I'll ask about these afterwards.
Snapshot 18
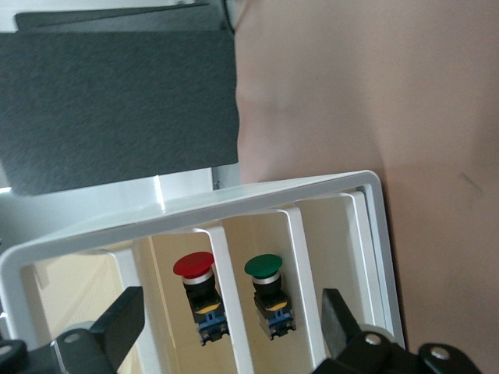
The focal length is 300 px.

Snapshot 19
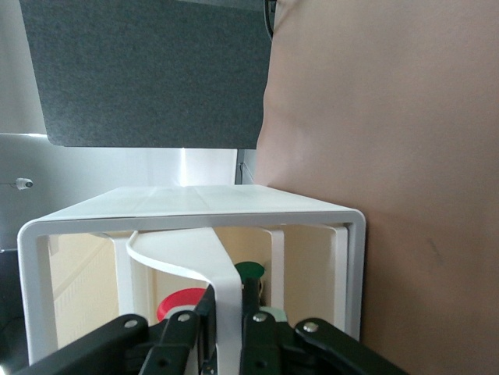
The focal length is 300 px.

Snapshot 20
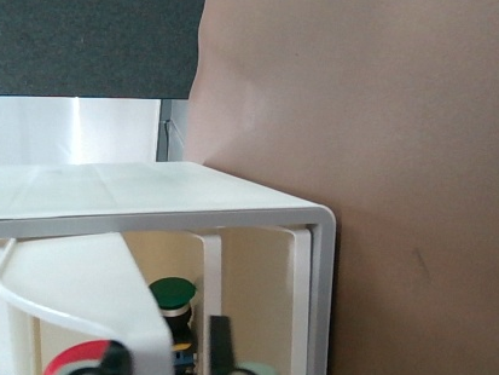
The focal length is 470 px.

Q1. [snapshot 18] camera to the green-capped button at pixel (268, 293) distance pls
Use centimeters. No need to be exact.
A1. 30 cm

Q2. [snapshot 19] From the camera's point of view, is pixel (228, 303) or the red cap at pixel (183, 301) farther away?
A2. the red cap at pixel (183, 301)

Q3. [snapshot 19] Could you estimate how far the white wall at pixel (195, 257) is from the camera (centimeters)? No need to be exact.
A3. 19 cm

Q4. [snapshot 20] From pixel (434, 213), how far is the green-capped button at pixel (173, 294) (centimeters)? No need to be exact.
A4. 20 cm

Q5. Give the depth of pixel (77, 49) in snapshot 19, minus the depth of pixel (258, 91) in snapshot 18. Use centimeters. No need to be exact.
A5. 171 cm

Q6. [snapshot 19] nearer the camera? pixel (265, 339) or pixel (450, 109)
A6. pixel (265, 339)

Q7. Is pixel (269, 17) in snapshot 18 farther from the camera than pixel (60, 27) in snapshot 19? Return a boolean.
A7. false

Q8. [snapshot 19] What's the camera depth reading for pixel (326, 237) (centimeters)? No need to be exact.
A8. 31 cm

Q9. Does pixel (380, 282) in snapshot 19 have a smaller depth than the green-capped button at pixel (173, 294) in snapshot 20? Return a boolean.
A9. true

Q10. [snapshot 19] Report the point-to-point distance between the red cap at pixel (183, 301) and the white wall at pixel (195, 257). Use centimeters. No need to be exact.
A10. 4 cm

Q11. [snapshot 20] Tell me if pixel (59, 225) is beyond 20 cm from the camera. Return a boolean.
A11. true

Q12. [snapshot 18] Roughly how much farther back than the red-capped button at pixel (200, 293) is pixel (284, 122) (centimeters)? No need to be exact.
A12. 17 cm

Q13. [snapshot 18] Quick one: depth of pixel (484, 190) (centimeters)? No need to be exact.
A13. 19 cm

